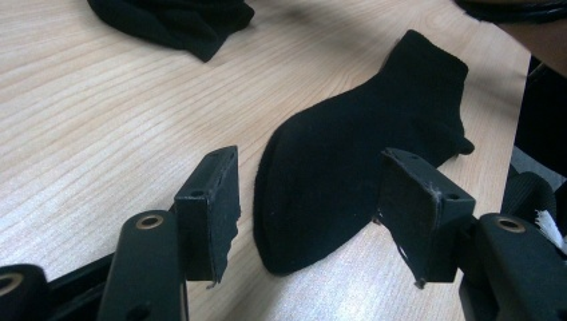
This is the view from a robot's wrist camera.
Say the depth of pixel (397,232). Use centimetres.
9.0 centimetres
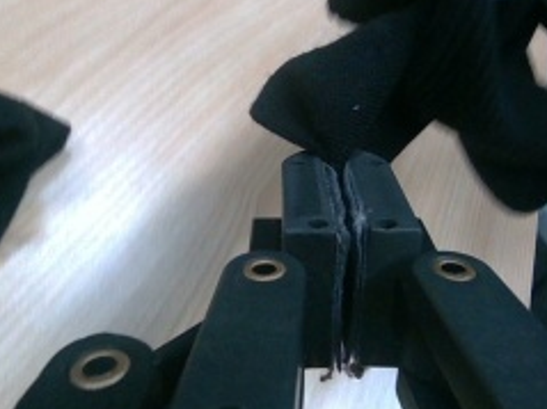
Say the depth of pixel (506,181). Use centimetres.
13.6 centimetres
